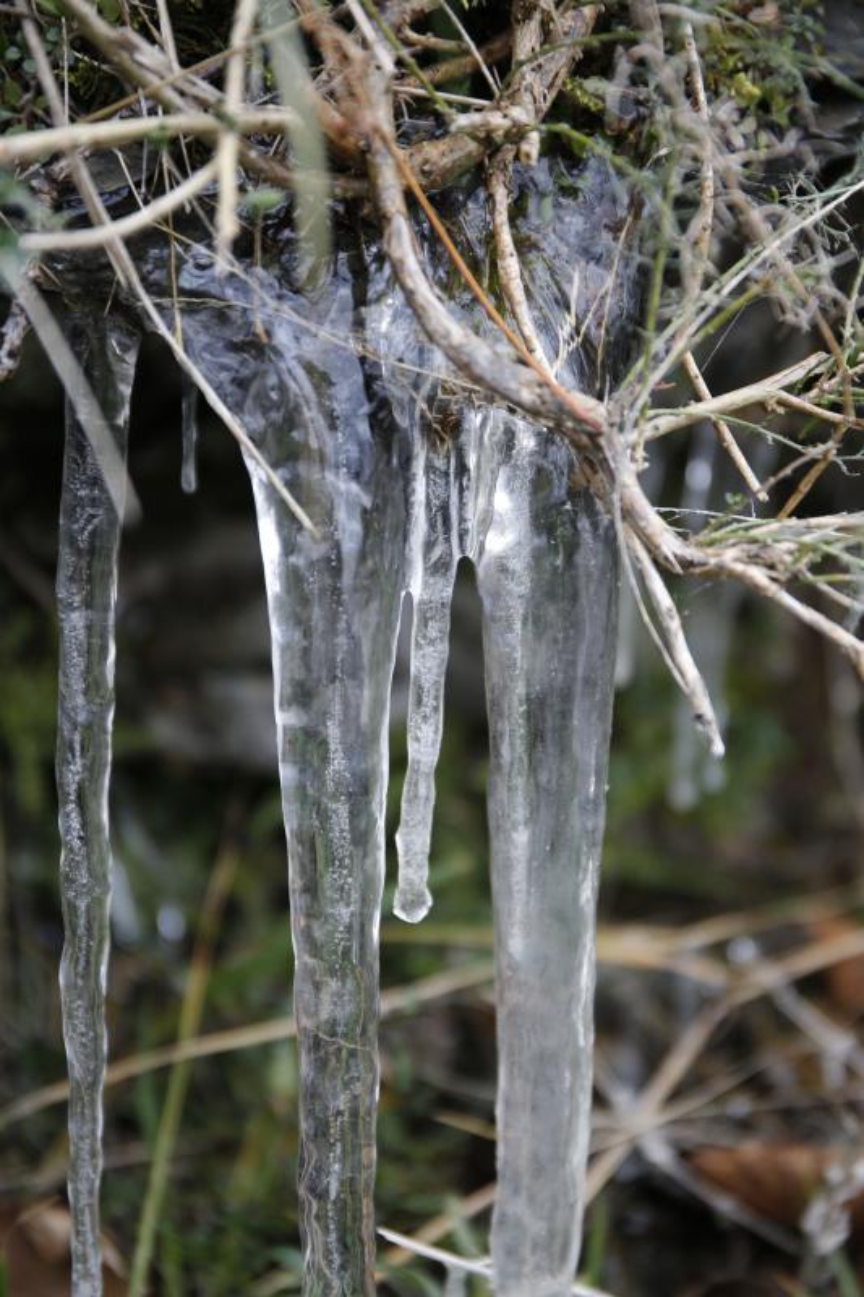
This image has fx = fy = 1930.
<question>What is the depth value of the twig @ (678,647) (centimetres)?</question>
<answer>50.2</answer>
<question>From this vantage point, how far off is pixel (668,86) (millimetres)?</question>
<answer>530</answer>
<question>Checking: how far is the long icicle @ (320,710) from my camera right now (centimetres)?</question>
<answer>54.8</answer>
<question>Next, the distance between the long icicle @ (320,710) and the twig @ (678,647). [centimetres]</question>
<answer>10.8</answer>
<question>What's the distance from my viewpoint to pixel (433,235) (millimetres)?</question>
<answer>556</answer>
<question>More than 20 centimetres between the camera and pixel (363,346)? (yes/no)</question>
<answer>Yes.</answer>
